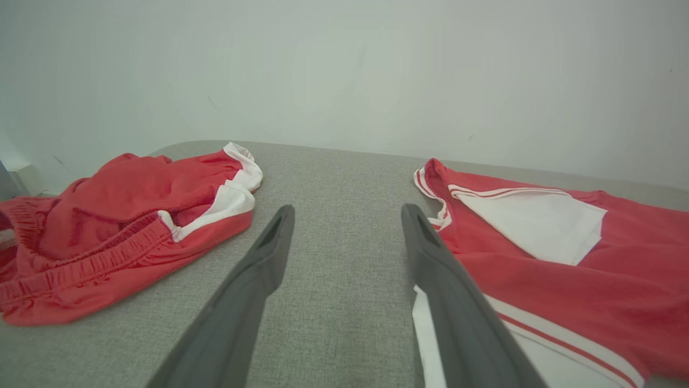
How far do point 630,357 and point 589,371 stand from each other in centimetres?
3.3

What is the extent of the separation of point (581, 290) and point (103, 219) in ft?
1.31

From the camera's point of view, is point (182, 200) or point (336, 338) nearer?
point (336, 338)

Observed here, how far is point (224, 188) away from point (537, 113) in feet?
2.24

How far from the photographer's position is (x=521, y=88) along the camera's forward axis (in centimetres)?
56.4

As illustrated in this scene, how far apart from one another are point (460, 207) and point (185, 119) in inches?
24.86

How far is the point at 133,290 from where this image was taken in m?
0.19

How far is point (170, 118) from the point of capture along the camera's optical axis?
60.4cm

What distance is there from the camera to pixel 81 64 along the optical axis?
0.55m

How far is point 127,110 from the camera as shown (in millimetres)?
596

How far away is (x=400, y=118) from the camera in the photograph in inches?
23.98

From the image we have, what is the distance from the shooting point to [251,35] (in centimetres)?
52.2

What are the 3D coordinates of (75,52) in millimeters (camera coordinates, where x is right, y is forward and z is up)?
(-598, 532, 342)

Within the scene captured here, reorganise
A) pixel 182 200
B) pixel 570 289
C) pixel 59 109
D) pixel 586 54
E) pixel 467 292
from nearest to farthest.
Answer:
pixel 467 292 < pixel 570 289 < pixel 182 200 < pixel 586 54 < pixel 59 109

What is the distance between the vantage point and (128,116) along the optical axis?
604 millimetres

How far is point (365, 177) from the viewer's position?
0.36m

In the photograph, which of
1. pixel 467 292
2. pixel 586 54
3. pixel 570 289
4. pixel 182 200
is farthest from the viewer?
pixel 586 54

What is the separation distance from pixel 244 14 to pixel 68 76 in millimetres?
448

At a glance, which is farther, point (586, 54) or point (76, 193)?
point (586, 54)

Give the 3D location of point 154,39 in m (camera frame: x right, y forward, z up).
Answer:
(-0.402, 0.522, 0.350)

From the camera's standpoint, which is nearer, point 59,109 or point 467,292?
point 467,292

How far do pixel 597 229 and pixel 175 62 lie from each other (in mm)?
767

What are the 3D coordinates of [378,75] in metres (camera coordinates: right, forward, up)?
(0.068, 0.563, 0.285)
